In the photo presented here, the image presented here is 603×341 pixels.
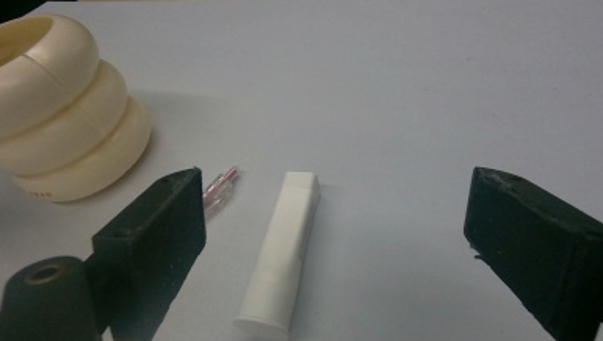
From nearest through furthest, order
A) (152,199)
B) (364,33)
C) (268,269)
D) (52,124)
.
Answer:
(152,199) < (268,269) < (52,124) < (364,33)

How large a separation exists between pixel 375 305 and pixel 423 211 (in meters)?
0.06

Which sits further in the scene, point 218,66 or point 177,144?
point 218,66

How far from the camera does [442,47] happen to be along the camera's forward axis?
0.942 feet

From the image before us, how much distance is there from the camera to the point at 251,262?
19.1cm

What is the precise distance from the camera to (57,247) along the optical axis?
0.22 meters

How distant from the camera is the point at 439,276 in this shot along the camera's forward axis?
0.17m

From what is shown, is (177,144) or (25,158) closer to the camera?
(25,158)

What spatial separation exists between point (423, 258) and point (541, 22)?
248mm

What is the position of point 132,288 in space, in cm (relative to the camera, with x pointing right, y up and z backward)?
(-3.2, -2.2, -6.4)

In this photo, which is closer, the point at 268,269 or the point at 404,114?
the point at 268,269

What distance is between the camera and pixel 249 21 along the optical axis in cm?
39.0

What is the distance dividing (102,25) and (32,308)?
52.2cm

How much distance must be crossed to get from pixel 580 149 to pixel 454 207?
0.284 feet

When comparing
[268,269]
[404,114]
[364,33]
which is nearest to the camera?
[268,269]

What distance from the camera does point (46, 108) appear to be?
19.2cm

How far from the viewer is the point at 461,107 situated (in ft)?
0.78

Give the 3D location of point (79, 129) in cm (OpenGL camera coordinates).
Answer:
(-13.8, 2.6, -21.0)

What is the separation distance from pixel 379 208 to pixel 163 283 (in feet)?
0.48

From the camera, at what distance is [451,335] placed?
0.15 metres

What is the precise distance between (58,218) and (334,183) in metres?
0.20

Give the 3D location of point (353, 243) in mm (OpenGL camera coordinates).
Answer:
(29, -40, -188)

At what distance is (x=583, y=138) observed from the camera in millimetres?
204
